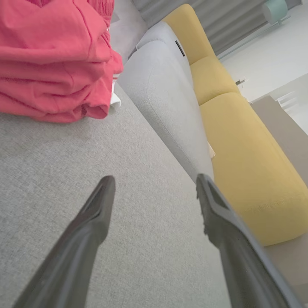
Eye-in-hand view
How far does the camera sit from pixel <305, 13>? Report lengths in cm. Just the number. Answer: 272.0
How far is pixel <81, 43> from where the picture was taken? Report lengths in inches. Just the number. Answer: 6.0
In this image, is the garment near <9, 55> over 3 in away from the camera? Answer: Yes.
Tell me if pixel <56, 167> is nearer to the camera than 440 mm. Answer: Yes.
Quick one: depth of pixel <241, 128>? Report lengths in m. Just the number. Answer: 1.226
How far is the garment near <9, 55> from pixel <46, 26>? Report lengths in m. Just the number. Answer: 0.033
